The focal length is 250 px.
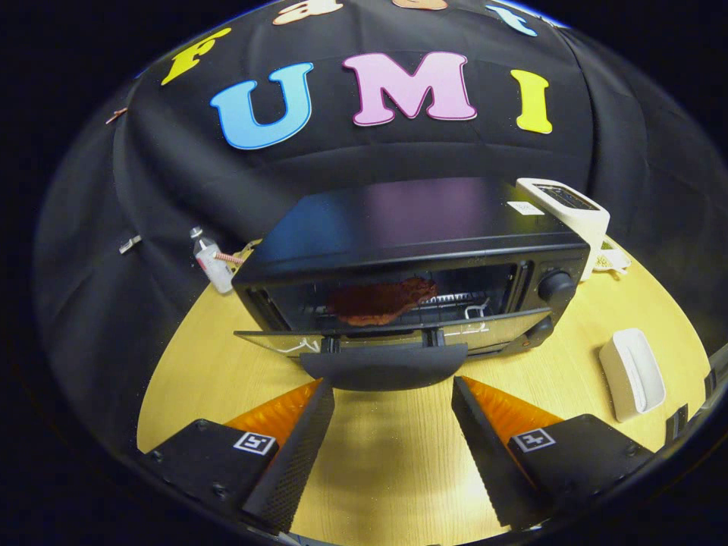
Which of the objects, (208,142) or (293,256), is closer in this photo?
(293,256)

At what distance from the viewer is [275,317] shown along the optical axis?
232 mm

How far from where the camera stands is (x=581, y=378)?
19.0 cm

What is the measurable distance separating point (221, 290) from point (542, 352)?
2.080 ft

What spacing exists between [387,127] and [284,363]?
2.262 feet

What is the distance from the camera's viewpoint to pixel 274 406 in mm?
104

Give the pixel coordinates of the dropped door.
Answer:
(504, 328)

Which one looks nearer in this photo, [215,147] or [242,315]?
[242,315]

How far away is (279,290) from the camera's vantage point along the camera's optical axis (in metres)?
0.242

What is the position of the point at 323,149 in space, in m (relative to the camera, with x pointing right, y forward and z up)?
(-0.123, 0.616, 0.398)

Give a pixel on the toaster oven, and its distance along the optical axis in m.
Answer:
[421, 221], 0.220 m

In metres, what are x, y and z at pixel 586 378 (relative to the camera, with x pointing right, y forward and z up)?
(0.274, 0.186, -0.149)

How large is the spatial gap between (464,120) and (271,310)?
0.751 metres

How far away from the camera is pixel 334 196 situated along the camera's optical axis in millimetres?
341

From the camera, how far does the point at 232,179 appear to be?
636mm

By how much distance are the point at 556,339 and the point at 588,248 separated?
0.187 metres

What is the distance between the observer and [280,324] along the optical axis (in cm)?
24.0

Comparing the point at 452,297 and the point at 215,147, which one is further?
the point at 215,147

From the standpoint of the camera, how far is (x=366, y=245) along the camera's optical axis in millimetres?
200
